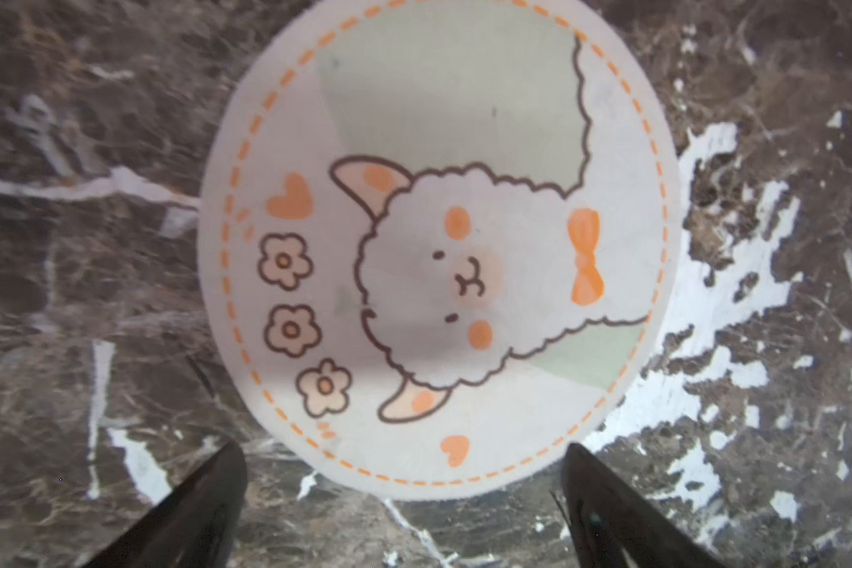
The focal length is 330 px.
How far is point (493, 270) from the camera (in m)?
0.120
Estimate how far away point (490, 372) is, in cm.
12.9
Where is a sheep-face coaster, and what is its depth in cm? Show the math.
Location: (439, 216)
Opposite edges: (199, 239), (678, 239)
Size in the image = 678 - 199 = 479 px
True size ≈ 17.6 cm
Distance from the camera = focal length * true size / size in the image = 330 * 17.6 / 479 = 12.1 cm
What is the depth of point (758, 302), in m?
0.148
